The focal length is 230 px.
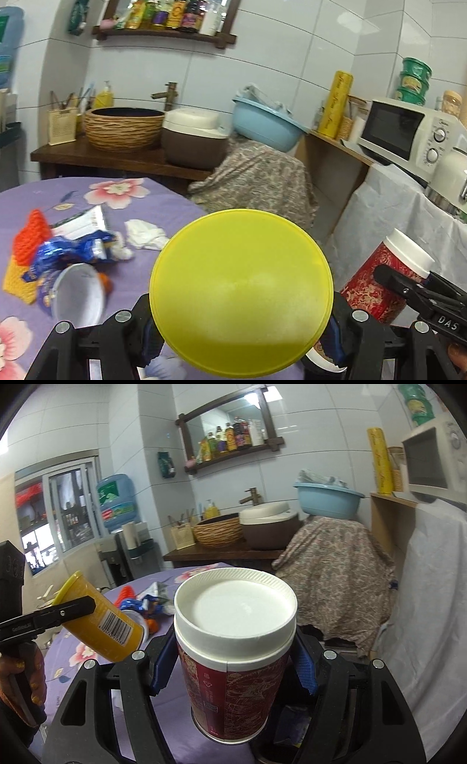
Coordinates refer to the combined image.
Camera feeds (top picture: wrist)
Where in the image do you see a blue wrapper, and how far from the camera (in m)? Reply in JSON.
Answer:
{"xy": [65, 253], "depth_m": 0.212}

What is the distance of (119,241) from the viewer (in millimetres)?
334

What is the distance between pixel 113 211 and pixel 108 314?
0.767 ft

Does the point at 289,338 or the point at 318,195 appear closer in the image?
the point at 289,338

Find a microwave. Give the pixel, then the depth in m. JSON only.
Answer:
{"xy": [403, 132], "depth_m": 0.621}

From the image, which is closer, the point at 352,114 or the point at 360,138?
the point at 360,138

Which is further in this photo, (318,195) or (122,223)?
(318,195)

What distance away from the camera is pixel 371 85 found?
91.0 cm

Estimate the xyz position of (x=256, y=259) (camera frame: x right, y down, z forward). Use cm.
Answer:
(0.8, 2.6, 8.1)

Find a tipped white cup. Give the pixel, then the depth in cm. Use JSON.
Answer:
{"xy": [77, 294], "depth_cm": 19.9}

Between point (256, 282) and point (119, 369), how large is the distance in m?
0.056

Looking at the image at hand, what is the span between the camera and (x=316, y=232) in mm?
1236

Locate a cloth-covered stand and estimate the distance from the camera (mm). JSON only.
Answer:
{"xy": [256, 180], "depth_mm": 810}

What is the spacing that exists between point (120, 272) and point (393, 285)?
0.351 m

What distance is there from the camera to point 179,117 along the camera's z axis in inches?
27.36

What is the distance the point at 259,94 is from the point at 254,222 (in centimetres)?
84.7

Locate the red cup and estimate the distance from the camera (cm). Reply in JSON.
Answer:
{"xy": [377, 286], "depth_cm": 15.8}

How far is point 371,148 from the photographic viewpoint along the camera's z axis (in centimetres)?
79.0

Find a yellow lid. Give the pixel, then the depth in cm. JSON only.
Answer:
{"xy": [241, 290], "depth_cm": 7.4}

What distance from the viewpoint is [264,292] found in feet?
0.239

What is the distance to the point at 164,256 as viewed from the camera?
84mm

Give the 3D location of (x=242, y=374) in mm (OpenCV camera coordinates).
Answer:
(2, 63, 59)

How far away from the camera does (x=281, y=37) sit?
3.277ft
